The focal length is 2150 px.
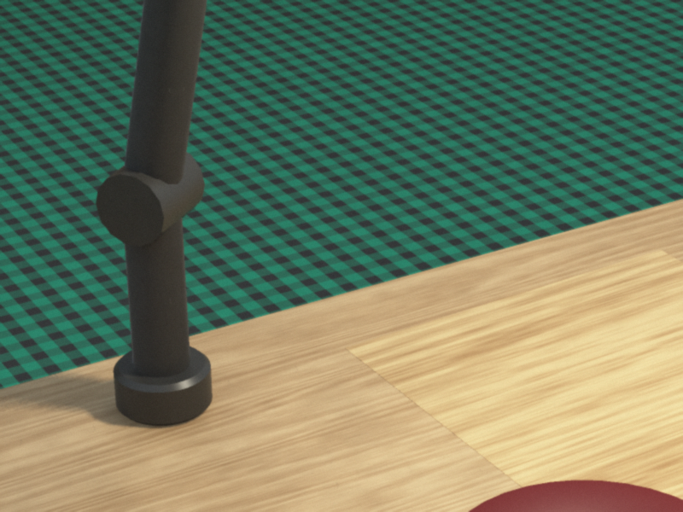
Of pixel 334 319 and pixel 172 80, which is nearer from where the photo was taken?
pixel 172 80

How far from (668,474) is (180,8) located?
475 mm

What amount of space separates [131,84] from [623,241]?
83.98 inches

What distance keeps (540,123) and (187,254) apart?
75.0cm

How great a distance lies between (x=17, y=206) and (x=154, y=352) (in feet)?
6.18

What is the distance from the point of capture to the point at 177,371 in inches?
62.71

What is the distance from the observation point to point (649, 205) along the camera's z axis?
337.8cm

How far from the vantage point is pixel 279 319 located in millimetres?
1741

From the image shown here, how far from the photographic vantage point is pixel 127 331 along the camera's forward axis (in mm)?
3039

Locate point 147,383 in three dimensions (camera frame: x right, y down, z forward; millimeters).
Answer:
(-143, 94, 1583)

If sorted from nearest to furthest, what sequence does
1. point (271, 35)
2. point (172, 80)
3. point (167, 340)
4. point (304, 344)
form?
point (172, 80) < point (167, 340) < point (304, 344) < point (271, 35)

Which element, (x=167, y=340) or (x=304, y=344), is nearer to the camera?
(x=167, y=340)

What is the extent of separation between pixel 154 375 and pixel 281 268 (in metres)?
1.62

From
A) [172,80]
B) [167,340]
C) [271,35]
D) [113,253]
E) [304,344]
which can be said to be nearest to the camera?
[172,80]

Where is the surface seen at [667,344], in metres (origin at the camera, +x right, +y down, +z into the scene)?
(0.257, 0.070, 1.692)

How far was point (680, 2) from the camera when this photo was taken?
419.8cm

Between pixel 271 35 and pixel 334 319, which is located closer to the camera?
pixel 334 319

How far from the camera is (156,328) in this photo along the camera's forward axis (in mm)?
1572

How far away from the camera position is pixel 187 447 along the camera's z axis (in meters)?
1.57

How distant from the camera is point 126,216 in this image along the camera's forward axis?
5.005ft

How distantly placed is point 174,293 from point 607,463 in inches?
13.23

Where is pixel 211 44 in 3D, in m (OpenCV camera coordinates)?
(-0.245, -0.398, 4.043)

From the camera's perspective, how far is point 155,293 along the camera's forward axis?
1.56 m
